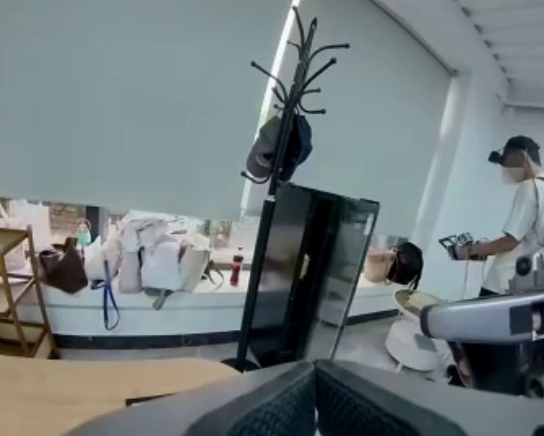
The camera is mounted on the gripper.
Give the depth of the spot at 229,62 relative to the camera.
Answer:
123.8 cm.
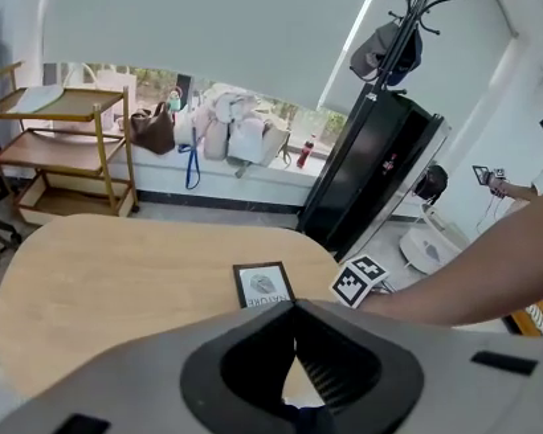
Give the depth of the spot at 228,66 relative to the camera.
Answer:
88.6 cm.
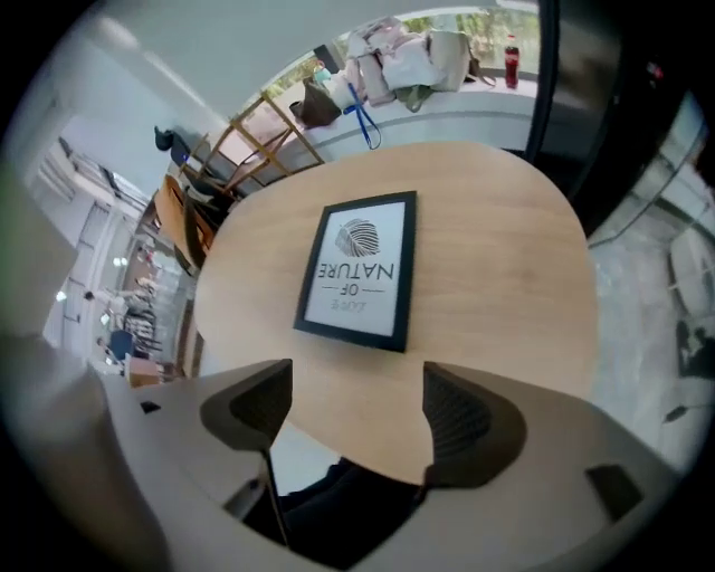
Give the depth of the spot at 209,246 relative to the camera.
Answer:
66.8 cm.
